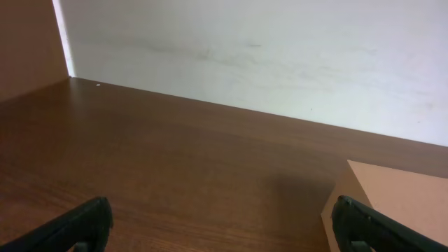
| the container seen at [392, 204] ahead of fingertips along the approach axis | 10.1 centimetres. |
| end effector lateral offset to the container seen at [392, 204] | Right by 17.1 centimetres. |
